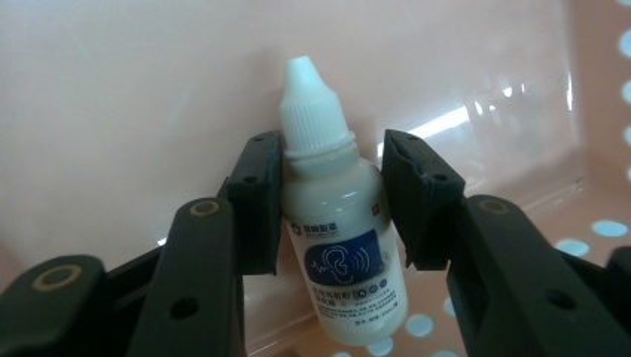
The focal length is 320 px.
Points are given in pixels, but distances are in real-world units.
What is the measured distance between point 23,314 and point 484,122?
0.130 metres

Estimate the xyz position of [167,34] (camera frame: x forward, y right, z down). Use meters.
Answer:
(0.089, -0.041, -0.040)

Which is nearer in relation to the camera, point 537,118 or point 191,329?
point 191,329

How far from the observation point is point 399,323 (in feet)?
0.341

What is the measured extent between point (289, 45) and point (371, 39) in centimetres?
2.6

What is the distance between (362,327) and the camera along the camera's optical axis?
0.098 m

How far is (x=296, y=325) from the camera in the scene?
0.127m

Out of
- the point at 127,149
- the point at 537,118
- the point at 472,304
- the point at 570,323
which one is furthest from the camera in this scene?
the point at 537,118

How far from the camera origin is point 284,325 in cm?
12.6

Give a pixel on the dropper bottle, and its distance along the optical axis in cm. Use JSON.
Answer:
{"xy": [338, 246], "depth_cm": 8.9}

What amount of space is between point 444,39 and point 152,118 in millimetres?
94

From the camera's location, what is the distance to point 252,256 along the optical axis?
8.2cm

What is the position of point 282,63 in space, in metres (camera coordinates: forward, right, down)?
(0.097, -0.010, -0.035)

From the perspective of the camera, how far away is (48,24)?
8.4cm

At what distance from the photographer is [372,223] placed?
3.55 inches

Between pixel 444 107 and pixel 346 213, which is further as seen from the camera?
pixel 444 107

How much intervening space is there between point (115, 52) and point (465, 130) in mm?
113

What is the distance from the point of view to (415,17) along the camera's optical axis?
0.100 m
